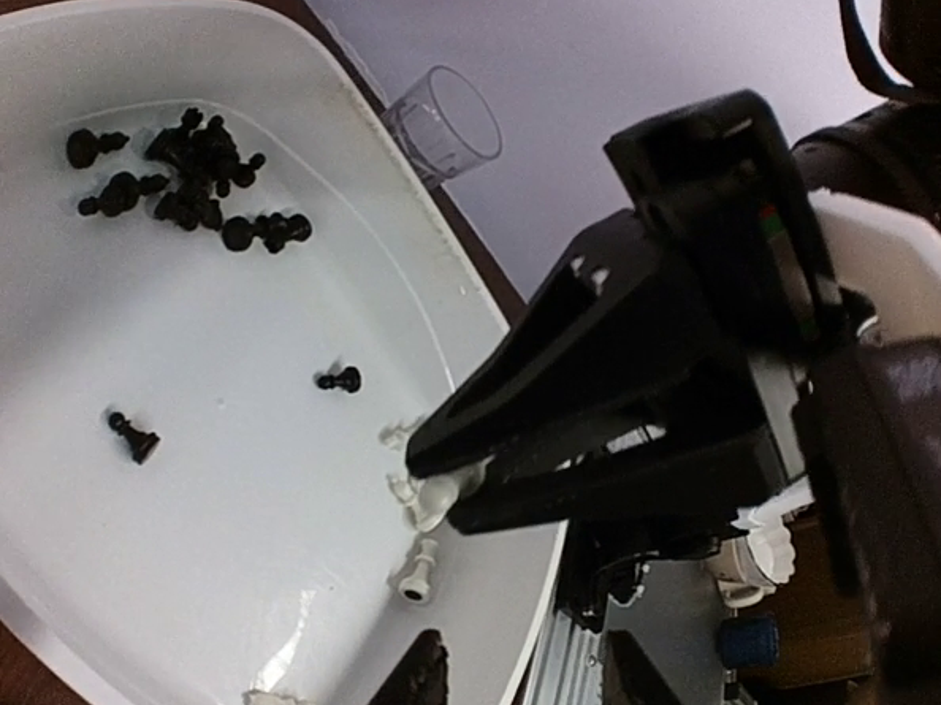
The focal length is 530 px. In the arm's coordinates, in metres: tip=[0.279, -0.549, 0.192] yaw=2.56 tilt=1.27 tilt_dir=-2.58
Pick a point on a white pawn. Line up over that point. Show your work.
White pawn: at (414, 588)
Spot straight below the gripper: (193, 644)
Error right in the image ≈ 0.114 m
Error up in the image ≈ 0.056 m
Image right, in the arm's axes = (cos(yaw), sin(yaw)) = (cos(2.56), sin(2.56)) = (-0.836, 0.549)
Image up, in the arm's axes = (-sin(yaw), cos(yaw)) = (-0.549, -0.836)
Move = error right * image right + error up * image up = 0.114 * (-0.836, 0.549) + 0.056 * (-0.549, -0.836) = (-0.126, 0.016) m
New position = tip + move = (0.279, -0.549) + (-0.126, 0.016) = (0.153, -0.533) m
Distance to move = sqrt((-0.126)^2 + 0.016^2) = 0.127 m
Lined up to begin with (within 0.02 m)? 0.127 >= 0.02, so no
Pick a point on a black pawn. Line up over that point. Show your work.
Black pawn: at (143, 442)
Spot straight below the gripper: (193, 644)
Error right in the image ≈ -0.049 m
Error up in the image ≈ 0.073 m
Image right, in the arm's axes = (cos(yaw), sin(yaw)) = (cos(2.56), sin(2.56)) = (-0.836, 0.549)
Image up, in the arm's axes = (-sin(yaw), cos(yaw)) = (-0.549, -0.836)
Move = error right * image right + error up * image up = -0.049 * (-0.836, 0.549) + 0.073 * (-0.549, -0.836) = (0.001, -0.088) m
New position = tip + move = (0.279, -0.549) + (0.001, -0.088) = (0.280, -0.637) m
Distance to move = sqrt(0.001^2 + (-0.088)^2) = 0.088 m
Lined up to begin with (within 0.02 m)? 0.088 >= 0.02, so no
